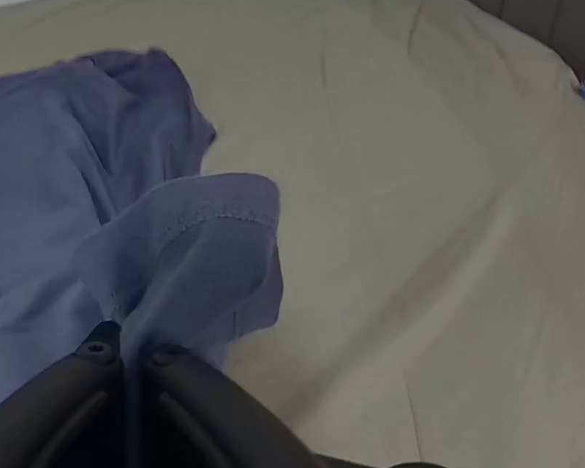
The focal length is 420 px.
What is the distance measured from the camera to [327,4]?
29.84 inches

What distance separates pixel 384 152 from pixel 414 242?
4.79 inches

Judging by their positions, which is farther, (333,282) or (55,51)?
(55,51)

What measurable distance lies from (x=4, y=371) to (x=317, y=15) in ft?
2.421

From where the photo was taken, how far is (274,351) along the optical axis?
305mm

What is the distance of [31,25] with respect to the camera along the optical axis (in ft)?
2.053

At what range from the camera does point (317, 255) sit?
365mm

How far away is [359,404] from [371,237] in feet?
0.496

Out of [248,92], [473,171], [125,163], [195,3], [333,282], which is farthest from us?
[195,3]

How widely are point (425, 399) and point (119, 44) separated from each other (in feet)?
2.068

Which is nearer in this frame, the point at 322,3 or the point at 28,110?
the point at 28,110

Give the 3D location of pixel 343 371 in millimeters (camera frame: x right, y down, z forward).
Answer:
(42, 100, 304)

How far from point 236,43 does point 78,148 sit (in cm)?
34.2

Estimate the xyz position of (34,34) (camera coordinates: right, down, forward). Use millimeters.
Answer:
(-463, -366, 595)

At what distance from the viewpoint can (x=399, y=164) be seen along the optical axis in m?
0.450

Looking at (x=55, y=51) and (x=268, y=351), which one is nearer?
(x=268, y=351)

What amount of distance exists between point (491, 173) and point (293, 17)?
455 millimetres

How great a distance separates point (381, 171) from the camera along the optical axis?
0.441 m

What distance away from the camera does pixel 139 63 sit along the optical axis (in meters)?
0.467

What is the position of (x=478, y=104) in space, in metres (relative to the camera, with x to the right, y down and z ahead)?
(0.269, -0.159, 0.541)

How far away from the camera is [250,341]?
1.005ft

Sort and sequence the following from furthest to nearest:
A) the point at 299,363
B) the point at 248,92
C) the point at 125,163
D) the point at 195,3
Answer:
the point at 195,3 → the point at 248,92 → the point at 125,163 → the point at 299,363

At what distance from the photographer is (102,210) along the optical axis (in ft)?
1.102
